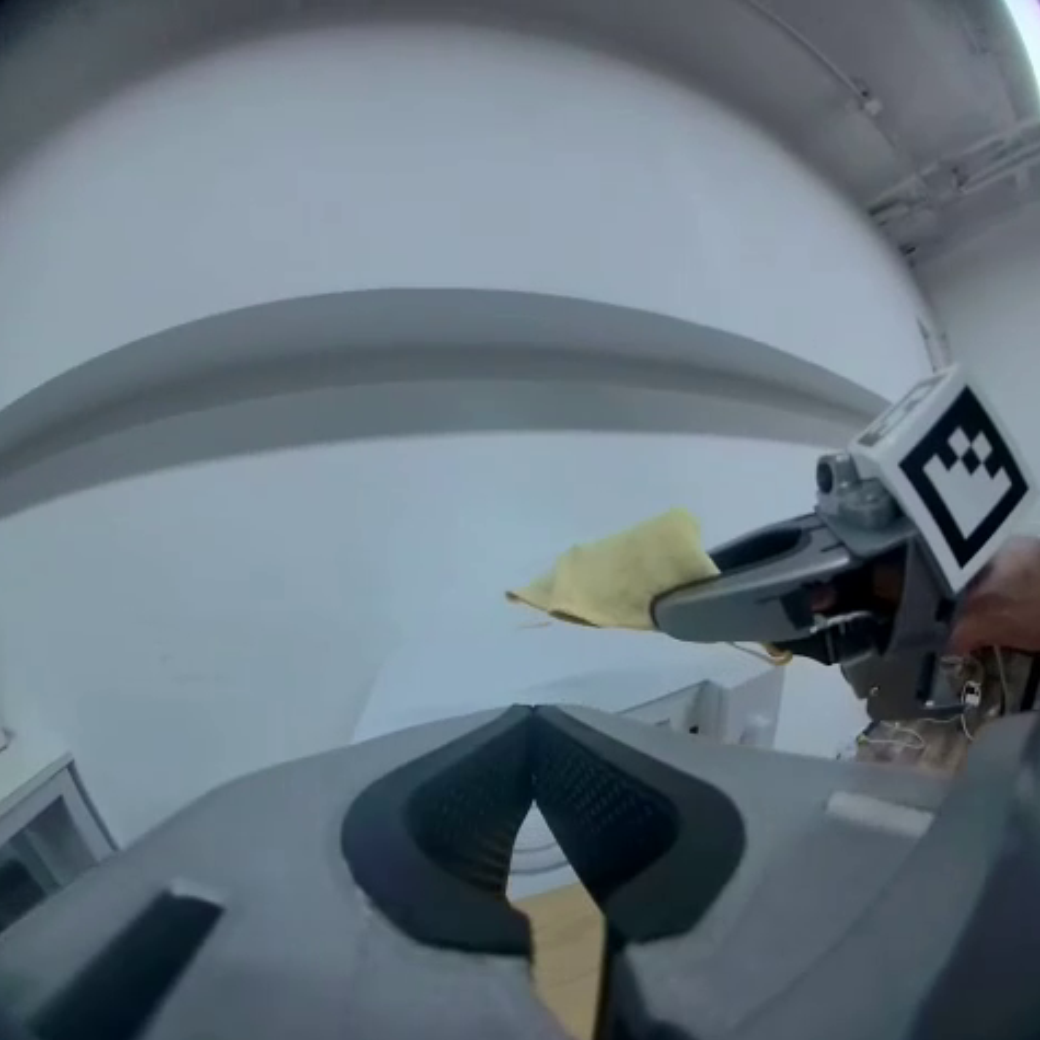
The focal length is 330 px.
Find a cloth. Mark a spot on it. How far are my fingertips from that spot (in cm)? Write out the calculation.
Where the fingertips would meet: pixel (552, 699), depth: about 11.0 cm
Cloth: pixel (611, 570), depth: about 18.2 cm
Ahead = object depth - fingertip depth = 18.2 - 11.0 = 7.2 cm
Right of the fingertips: about 3.8 cm
Down from the fingertips: about -4.1 cm
Straight-line distance = sqrt(ahead^2 + right^2 + down^2) = sqrt(7.2^2 + 3.8^2 + (-4.1)^2) = 9.1 cm
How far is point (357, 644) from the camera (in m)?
0.508
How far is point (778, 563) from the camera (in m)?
0.137
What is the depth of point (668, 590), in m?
0.170
